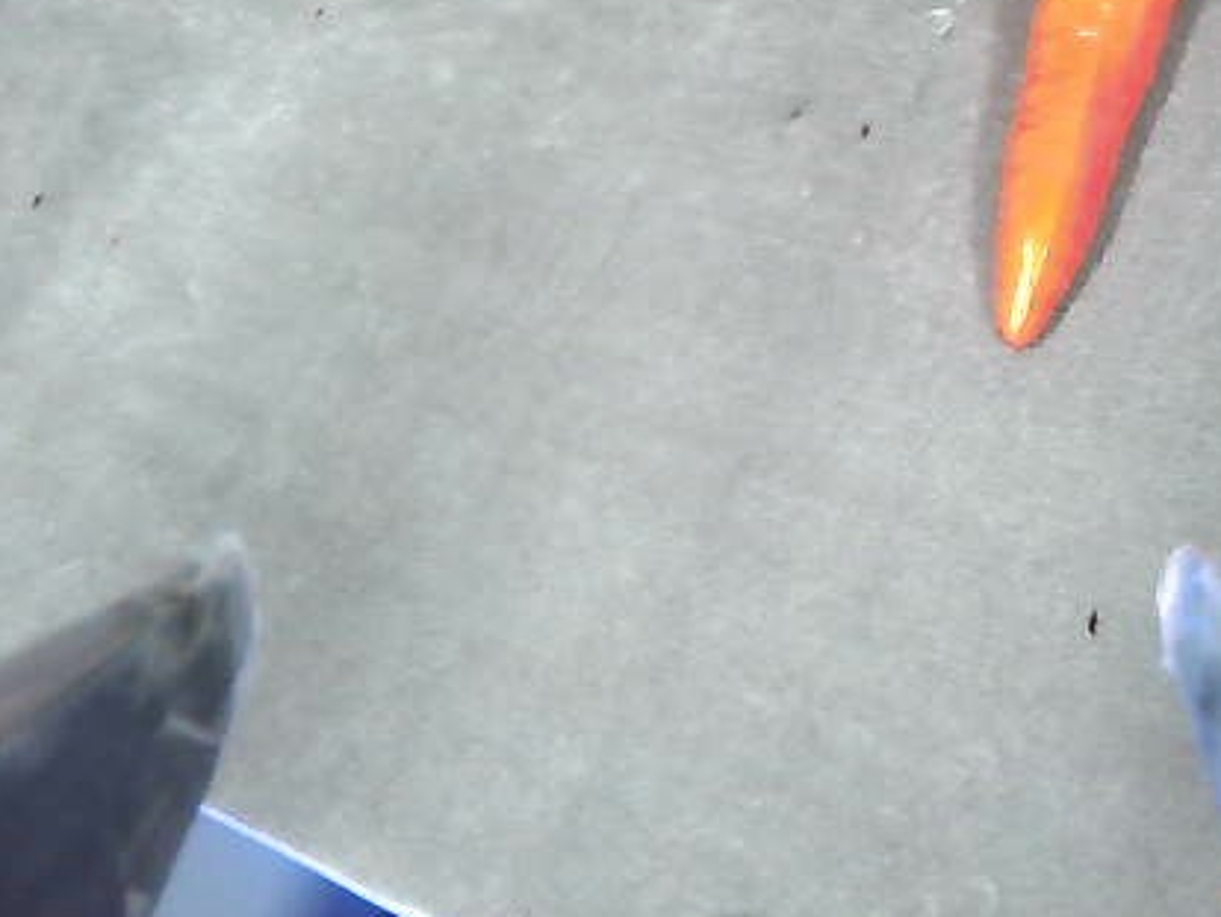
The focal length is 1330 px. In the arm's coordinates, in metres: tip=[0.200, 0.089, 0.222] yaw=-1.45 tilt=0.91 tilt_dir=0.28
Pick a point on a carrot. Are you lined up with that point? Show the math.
Carrot: pixel (1086, 101)
Going straight down, the gripper lands at: (889, 887)
Offset right in the picture ≈ 0.067 m
Offset up in the picture ≈ 0.195 m
Picture right, in the arm's axes = (cos(yaw), sin(yaw)) = (cos(-1.45), sin(-1.45)) = (0.121, -0.993)
Picture up, in the arm's axes = (-sin(yaw), cos(yaw)) = (0.993, 0.121)
Move = offset right × picture right + offset up × picture up = 0.067 × (0.121, -0.993) + 0.195 × (0.993, 0.121) = (0.202, -0.043) m
Goal = tip + move = (0.200, 0.089) + (0.202, -0.043) = (0.402, 0.046) m
Distance to move = √(0.202² + (-0.043)²) = 0.207 m
Lined up (within 0.02 m)? 0.207 ≥ 0.02, so no
